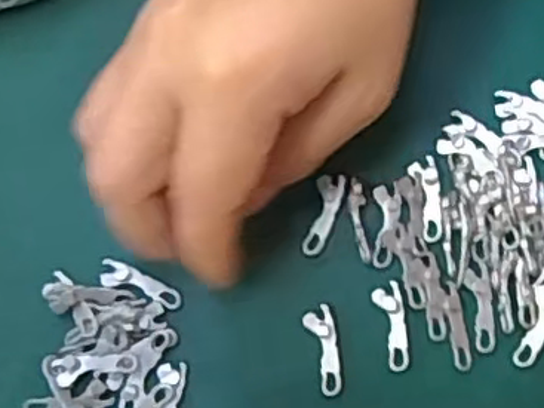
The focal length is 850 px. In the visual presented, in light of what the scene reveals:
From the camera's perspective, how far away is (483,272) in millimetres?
281

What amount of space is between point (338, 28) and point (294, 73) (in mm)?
17

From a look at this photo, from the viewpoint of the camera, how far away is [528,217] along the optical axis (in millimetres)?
277

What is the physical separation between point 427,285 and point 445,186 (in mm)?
35

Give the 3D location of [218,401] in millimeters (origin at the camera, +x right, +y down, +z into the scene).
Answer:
(-17, 64, 279)

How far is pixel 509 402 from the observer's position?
0.275 metres

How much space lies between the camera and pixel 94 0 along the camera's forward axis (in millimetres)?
309

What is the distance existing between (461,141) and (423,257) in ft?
0.139

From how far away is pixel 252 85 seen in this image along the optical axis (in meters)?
0.220

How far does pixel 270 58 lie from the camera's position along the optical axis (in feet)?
0.718

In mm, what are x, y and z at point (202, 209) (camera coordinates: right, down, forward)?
(-19, 2, 238)

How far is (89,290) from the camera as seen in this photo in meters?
0.285

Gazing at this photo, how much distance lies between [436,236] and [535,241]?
33 mm

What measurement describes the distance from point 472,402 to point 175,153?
0.418 ft

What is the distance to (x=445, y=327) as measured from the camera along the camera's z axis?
27.9cm

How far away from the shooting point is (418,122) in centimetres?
29.3

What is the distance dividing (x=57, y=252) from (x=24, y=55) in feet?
0.236

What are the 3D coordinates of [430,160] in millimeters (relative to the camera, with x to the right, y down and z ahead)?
(54, -15, 288)
